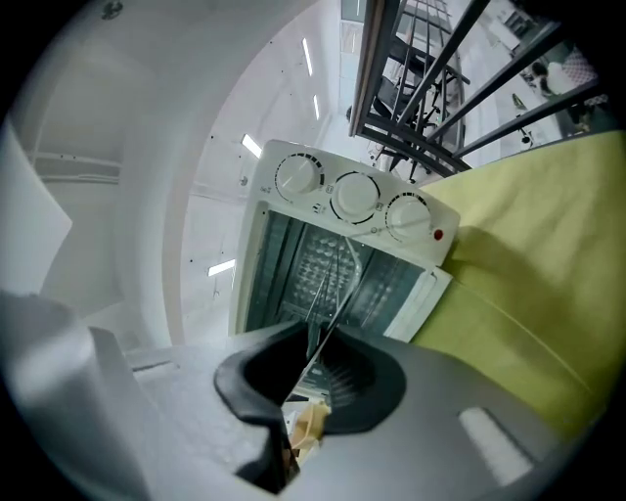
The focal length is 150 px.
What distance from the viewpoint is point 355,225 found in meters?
0.15

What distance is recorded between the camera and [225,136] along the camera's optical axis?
2.25 meters

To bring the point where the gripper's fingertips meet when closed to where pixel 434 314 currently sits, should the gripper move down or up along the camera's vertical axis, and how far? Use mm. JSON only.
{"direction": "down", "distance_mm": 28}

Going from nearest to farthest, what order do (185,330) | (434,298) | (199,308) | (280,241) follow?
(434,298), (280,241), (185,330), (199,308)

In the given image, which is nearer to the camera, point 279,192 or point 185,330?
point 279,192

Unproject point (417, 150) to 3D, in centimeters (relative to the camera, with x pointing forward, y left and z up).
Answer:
(71.9, -65.0, 64.0)

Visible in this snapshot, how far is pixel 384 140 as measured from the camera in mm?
733

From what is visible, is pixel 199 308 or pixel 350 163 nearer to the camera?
pixel 350 163

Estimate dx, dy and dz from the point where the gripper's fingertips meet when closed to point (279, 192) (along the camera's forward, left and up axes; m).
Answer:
(0.049, 0.032, 0.118)

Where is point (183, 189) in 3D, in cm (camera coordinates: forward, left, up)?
(99.3, 115.9, 54.3)

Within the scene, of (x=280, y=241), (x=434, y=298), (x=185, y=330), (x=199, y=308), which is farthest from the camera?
(x=199, y=308)

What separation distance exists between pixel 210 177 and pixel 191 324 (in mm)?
3223

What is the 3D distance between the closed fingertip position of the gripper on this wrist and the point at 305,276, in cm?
34.6

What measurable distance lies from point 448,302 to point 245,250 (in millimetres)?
260

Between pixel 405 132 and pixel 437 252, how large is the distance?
848mm

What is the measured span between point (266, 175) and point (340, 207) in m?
0.09

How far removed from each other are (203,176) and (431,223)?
11.209ft

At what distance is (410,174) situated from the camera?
1.96 m

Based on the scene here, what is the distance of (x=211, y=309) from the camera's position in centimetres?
324.3

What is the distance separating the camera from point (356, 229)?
6.13 inches

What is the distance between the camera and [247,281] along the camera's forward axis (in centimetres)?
19.7

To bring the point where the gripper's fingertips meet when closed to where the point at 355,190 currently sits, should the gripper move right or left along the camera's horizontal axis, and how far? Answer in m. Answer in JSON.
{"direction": "right", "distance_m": 0.047}

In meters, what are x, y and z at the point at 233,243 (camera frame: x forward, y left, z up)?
(3.910, 2.328, 0.219)

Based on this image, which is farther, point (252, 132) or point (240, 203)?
point (240, 203)

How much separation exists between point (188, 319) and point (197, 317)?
23.1 centimetres

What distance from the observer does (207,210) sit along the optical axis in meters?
2.70

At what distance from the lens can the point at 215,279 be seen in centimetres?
344.1
